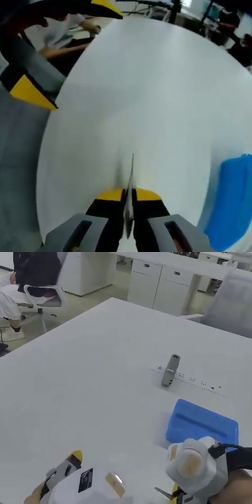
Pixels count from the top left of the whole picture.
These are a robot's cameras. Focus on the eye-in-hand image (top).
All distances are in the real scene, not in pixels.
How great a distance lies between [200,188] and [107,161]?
0.453ft

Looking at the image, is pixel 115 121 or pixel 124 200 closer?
pixel 124 200

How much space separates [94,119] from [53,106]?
2.44 inches

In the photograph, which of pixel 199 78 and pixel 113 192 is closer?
pixel 113 192

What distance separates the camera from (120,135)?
13.7 cm

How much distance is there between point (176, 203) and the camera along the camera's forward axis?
0.108 meters

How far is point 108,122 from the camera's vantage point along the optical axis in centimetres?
14.2

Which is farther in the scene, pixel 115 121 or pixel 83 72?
pixel 83 72

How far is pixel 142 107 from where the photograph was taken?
151mm

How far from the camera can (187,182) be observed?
0.118m

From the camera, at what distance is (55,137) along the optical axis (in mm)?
133

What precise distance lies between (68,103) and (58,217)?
17.2 centimetres

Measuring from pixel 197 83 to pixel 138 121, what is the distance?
150 mm

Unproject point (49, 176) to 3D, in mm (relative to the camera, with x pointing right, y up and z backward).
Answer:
(-106, -67, -115)

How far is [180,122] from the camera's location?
14.5 centimetres

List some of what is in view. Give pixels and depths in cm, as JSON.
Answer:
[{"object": "bare white table", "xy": [158, 99], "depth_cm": 15.6}]

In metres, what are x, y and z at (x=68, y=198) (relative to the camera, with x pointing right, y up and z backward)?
(-0.076, -0.092, -0.107)

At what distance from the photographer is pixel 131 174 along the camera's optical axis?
120 millimetres
